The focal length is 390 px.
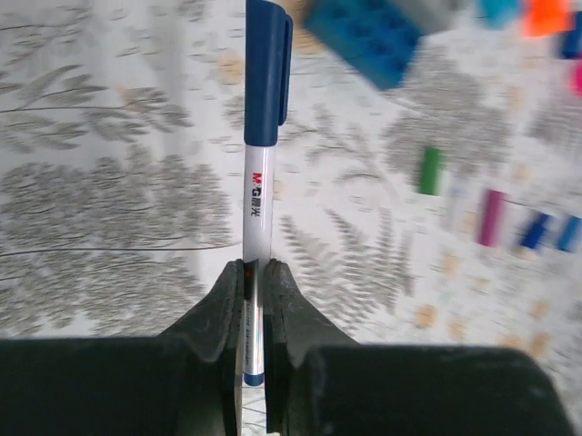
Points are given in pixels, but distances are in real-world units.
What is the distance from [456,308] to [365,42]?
0.695 ft

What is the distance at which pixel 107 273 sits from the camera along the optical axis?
18.8 cm

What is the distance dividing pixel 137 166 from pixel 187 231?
0.04 meters

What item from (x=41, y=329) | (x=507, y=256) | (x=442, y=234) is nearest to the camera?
(x=41, y=329)

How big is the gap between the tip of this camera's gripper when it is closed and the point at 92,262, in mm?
92

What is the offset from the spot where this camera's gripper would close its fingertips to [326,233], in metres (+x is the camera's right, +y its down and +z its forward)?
(0.033, -0.010, 0.094)

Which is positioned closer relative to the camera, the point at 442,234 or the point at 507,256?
the point at 442,234

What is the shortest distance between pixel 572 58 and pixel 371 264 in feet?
0.74

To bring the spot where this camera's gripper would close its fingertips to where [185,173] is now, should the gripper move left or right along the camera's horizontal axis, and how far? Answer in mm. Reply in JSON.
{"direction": "left", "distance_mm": 42}

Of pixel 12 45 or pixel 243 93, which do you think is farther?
pixel 243 93

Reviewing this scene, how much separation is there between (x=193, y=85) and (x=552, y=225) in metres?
0.32

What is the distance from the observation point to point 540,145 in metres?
0.32

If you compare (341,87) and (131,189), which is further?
(341,87)

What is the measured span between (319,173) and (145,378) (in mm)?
208

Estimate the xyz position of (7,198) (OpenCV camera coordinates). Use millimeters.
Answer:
(-125, -9, 163)

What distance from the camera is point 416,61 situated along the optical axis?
0.824ft

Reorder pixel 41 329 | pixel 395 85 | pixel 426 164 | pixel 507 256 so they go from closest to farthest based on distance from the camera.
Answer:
pixel 41 329, pixel 395 85, pixel 426 164, pixel 507 256

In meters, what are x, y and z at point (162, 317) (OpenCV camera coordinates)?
(-0.069, 0.053, 0.204)

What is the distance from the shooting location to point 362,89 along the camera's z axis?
0.24 m

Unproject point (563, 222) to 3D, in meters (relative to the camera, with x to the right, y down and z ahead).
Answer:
(0.237, 0.005, 0.354)

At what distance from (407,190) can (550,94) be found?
6.06 inches

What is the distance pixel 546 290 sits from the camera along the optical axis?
36.1 centimetres

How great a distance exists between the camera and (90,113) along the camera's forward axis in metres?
0.17

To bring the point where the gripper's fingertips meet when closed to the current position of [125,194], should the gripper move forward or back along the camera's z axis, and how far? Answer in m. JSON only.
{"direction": "forward", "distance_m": 0.037}

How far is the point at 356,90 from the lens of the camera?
0.23 meters

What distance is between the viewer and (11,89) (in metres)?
0.16

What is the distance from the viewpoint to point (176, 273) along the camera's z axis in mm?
204
